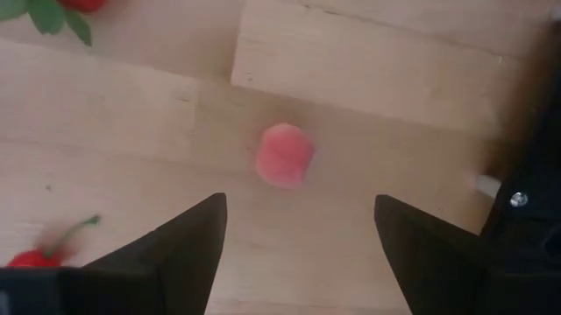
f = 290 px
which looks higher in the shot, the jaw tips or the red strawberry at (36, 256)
the jaw tips
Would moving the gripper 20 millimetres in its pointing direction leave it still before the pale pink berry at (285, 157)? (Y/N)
Y
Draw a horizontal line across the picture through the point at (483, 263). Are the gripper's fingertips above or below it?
above
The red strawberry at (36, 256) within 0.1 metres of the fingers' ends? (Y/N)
N
